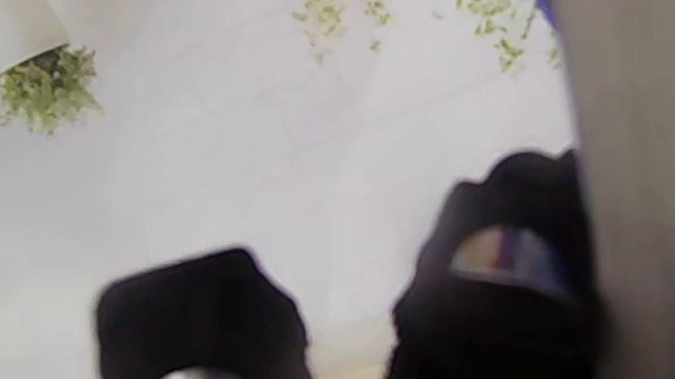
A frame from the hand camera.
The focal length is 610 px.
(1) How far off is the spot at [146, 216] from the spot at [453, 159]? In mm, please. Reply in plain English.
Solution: Taking depth into account, the spot at [453, 159] and the spot at [146, 216] are 246 millimetres apart.
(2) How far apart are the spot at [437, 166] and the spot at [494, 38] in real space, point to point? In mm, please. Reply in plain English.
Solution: The segment joining the spot at [437, 166] and the spot at [494, 38] has a length of 102 millimetres.
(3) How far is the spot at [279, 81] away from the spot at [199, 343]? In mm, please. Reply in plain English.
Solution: Measured in 3D, the distance from the spot at [279, 81] to the spot at [199, 343] is 381 millimetres.
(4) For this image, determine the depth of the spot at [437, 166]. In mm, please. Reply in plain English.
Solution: The camera depth at the spot at [437, 166] is 451 millimetres.
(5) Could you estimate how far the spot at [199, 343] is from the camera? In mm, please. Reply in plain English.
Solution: The distance between the lens and the spot at [199, 343] is 74 millimetres.
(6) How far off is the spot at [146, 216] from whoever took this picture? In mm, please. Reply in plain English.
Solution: The camera is separated from the spot at [146, 216] by 507 millimetres.
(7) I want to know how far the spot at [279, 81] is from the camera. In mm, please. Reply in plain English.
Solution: The camera sees the spot at [279, 81] at a depth of 443 millimetres.
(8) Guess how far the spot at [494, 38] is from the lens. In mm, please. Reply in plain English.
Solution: Looking through the camera, the spot at [494, 38] is about 409 millimetres away.
